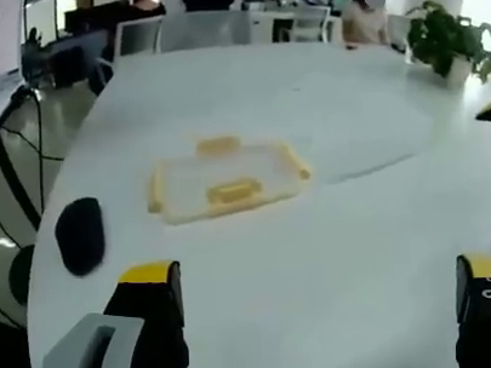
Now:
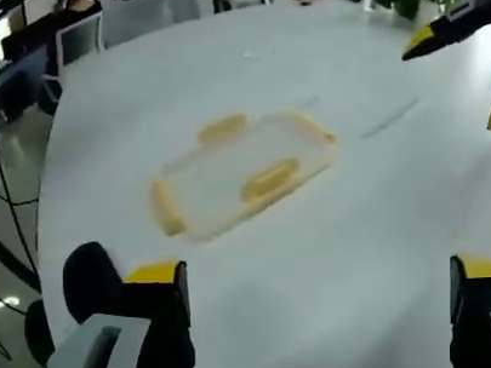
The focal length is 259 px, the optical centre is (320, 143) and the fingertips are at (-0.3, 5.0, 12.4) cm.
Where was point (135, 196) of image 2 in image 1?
[137, 178]
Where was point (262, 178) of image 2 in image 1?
[225, 189]
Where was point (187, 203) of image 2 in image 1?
[170, 194]
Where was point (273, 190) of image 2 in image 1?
[236, 202]
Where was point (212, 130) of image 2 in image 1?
[209, 144]
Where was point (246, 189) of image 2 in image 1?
[211, 193]
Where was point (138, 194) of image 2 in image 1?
[141, 177]
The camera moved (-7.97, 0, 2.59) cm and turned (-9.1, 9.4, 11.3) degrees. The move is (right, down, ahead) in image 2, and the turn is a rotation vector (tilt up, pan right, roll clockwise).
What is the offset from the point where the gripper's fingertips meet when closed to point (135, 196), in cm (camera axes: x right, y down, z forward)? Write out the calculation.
In image 1: (137, 178)
Lens distortion: too large to triangulate
Estimated depth ≈ 21.6 cm
Right of the camera ≈ -19.4 cm
Down from the camera ≈ 5.6 cm
From the fingertips = (right, down, depth) - fingertips = (-19.4, 5.6, 21.6) - (-0.3, 5.0, 12.4) = (-19.1, 0.6, 9.2) cm
Would the fingertips close on that exact spot? no
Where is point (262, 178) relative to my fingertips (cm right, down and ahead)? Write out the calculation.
In image 1: (225, 189)
Lens distortion: small
Without the rotation = (225, 189) rotated by (9.1, -9.4, -11.3) degrees = (184, 172)
Parallax in x = 184 - 262 = -78 px
Pixels from centre = 184 - 320 = -136 px
Depth = (focal length * move right - pixels from centre * move ahead) / parallax = (259 * (-7.97) - (-136) * 2.59) / (-78) = (-2064.23 - (-352.24)) / (-78) = -1711.99 / (-78) = 21.9 cm
Right of the camera ≈ -5.0 cm
Down from the camera ≈ 3.1 cm
From the fingertips = (right, down, depth) - fingertips = (-5.0, 3.1, 21.9) - (-0.3, 5.0, 12.4) = (-4.7, -1.9, 9.5) cm
Would the fingertips close on that exact spot? no
